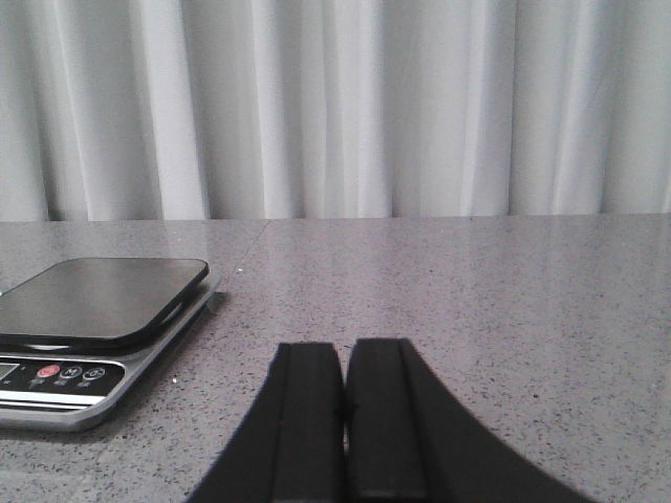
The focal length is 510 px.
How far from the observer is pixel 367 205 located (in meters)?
0.728

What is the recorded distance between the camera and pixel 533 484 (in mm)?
64

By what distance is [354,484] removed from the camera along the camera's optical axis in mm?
72

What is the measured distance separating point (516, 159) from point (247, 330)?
19.07 inches

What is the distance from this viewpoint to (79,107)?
27.57 inches

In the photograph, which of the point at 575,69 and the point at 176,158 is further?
the point at 176,158

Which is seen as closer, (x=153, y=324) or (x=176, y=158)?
(x=153, y=324)

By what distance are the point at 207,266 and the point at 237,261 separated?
123 millimetres

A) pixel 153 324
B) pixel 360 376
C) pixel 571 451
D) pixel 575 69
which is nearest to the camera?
pixel 360 376

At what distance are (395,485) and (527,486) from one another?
0.017 meters

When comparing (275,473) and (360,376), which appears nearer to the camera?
(275,473)

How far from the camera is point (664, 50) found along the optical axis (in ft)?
2.163

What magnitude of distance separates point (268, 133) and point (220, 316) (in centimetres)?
34.3

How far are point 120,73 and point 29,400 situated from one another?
21.70 inches

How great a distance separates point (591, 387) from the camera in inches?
12.86

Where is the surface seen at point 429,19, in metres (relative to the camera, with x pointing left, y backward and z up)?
(-0.125, -0.669, 0.283)

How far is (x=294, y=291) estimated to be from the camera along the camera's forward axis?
0.483 meters

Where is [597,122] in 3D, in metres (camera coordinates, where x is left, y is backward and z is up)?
(-0.347, -0.683, 0.154)

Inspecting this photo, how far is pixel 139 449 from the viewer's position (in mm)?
281

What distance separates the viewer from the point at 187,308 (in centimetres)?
39.5

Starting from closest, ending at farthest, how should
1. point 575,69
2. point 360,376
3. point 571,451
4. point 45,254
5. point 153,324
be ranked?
point 360,376
point 571,451
point 153,324
point 45,254
point 575,69

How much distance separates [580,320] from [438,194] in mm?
348

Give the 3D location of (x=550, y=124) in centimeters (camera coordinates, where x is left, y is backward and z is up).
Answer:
(-29.3, -69.8, 15.5)
